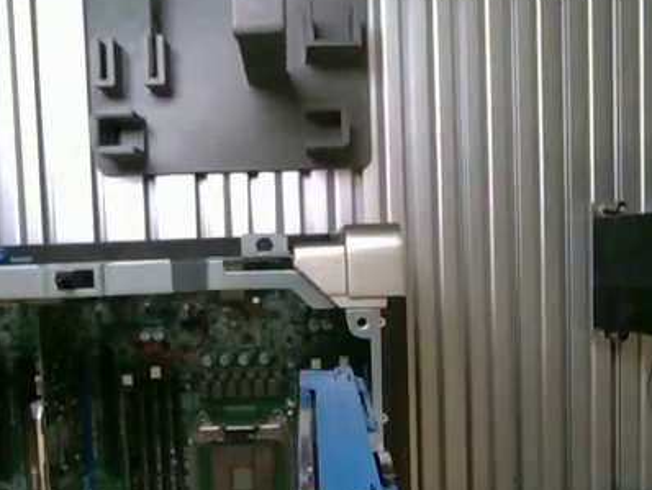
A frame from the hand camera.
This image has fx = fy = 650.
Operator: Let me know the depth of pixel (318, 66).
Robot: It's 49.5 centimetres away.
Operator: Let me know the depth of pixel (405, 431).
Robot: It's 32.6 centimetres away.
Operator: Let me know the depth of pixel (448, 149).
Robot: It's 50.4 centimetres away.
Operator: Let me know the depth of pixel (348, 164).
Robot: It's 49.6 centimetres away.
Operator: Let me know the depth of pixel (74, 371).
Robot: It's 44.5 centimetres away.
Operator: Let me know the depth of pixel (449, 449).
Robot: It's 50.1 centimetres away.
